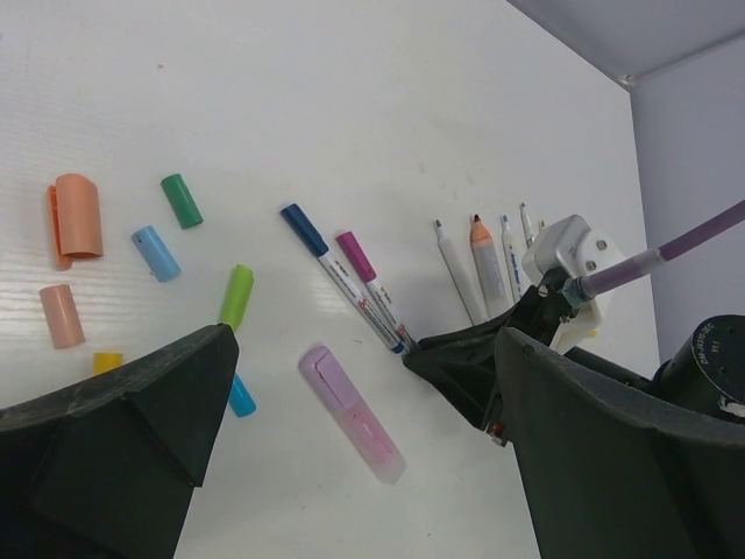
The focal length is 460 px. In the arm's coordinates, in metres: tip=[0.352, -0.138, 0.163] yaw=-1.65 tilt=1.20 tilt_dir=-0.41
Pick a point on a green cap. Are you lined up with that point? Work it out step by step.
Green cap: at (175, 186)
Where the gripper would land if lowered straight down: (203, 348)
Error right in the picture: about -0.027 m
Error up in the picture: about 0.090 m
Picture right, in the arm's axes = (cos(yaw), sin(yaw)) = (cos(-1.65), sin(-1.65)) = (-0.079, -0.997)
Picture up, in the arm's axes = (-sin(yaw), cos(yaw)) = (0.997, -0.079)
Move = error right * picture right + error up * picture up = -0.027 * (-0.079, -0.997) + 0.090 * (0.997, -0.079) = (0.092, 0.020) m
Goal = tip + move = (0.352, -0.138) + (0.092, 0.020) = (0.444, -0.118) m
Distance to move = sqrt(0.092^2 + 0.020^2) = 0.094 m
Lined up (within 0.02 m)? 0.094 >= 0.02, so no
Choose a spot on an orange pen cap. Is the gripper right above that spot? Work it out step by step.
Orange pen cap: at (73, 195)
Where the gripper would land if lowered straight down: (203, 348)
Error right in the picture: about -0.076 m
Error up in the picture: about 0.069 m
Picture right, in the arm's axes = (cos(yaw), sin(yaw)) = (cos(-1.65), sin(-1.65)) = (-0.079, -0.997)
Picture up, in the arm's axes = (-sin(yaw), cos(yaw)) = (0.997, -0.079)
Move = error right * picture right + error up * picture up = -0.076 * (-0.079, -0.997) + 0.069 * (0.997, -0.079) = (0.075, 0.070) m
Goal = tip + move = (0.352, -0.138) + (0.075, 0.070) = (0.427, -0.068) m
Distance to move = sqrt(0.075^2 + 0.070^2) = 0.103 m
Lined up (within 0.02 m)? 0.103 >= 0.02, so no
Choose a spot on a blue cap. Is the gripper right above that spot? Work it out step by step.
Blue cap: at (293, 214)
Where the gripper would land if lowered straight down: (203, 348)
Error right in the picture: about 0.049 m
Error up in the picture: about 0.090 m
Picture right, in the arm's axes = (cos(yaw), sin(yaw)) = (cos(-1.65), sin(-1.65)) = (-0.079, -0.997)
Picture up, in the arm's axes = (-sin(yaw), cos(yaw)) = (0.997, -0.079)
Move = error right * picture right + error up * picture up = 0.049 * (-0.079, -0.997) + 0.090 * (0.997, -0.079) = (0.086, -0.056) m
Goal = tip + move = (0.352, -0.138) + (0.086, -0.056) = (0.438, -0.194) m
Distance to move = sqrt(0.086^2 + (-0.056)^2) = 0.103 m
Lined up (within 0.02 m)? 0.103 >= 0.02, so no
